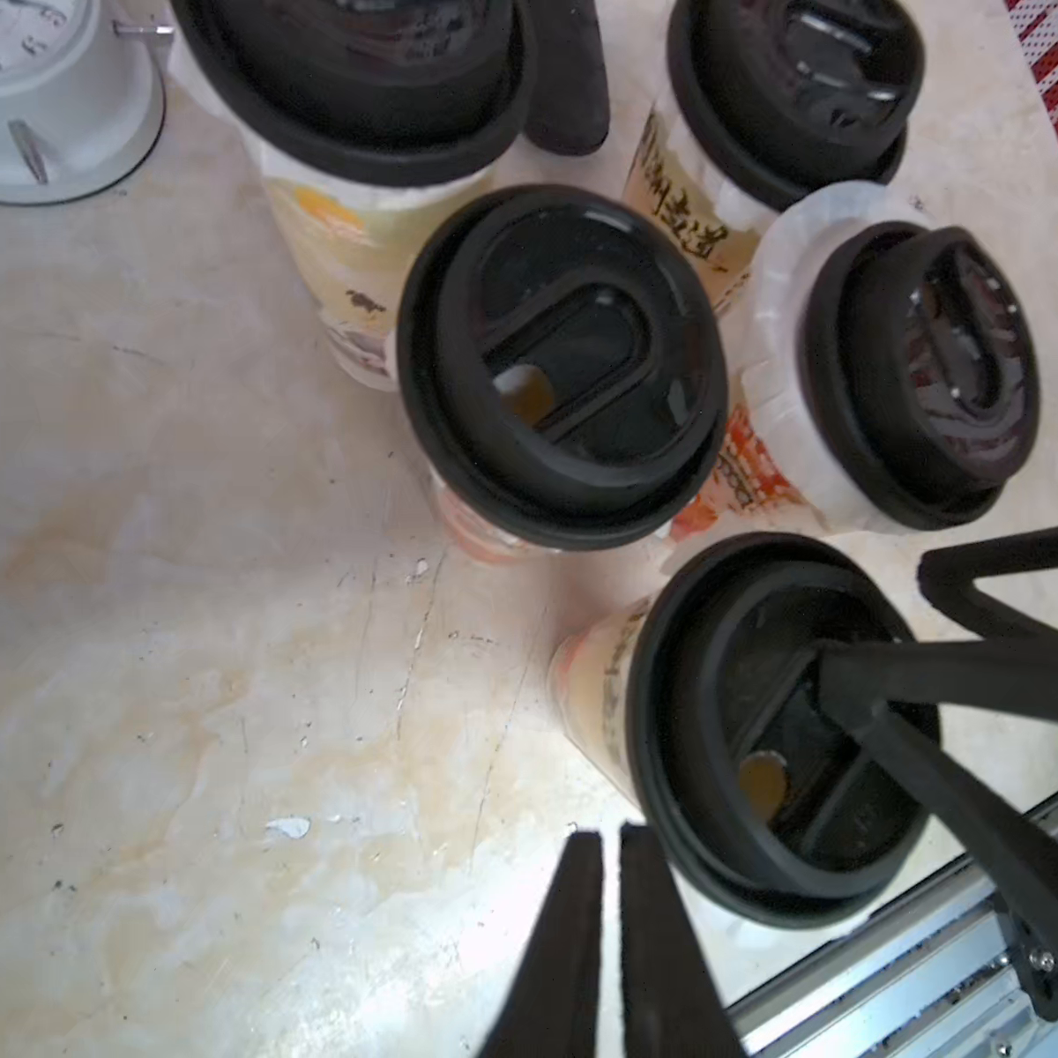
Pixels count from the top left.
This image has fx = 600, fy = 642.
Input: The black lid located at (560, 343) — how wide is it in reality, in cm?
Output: approximately 8.0 centimetres
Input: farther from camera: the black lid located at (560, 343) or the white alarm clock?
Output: the white alarm clock
